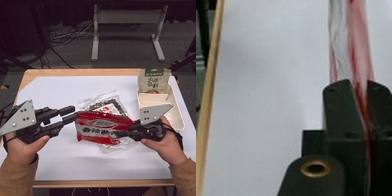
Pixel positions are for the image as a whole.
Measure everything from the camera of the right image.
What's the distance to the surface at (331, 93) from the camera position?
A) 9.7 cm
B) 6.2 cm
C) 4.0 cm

A)

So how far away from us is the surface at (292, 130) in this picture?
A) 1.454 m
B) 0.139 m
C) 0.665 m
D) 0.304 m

D)

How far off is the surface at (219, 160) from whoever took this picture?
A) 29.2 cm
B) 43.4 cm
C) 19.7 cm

A)

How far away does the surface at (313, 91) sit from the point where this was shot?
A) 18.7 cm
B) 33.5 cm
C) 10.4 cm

B)

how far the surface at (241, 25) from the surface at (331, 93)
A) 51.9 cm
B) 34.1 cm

B)

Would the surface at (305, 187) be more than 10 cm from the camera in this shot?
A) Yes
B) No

B)

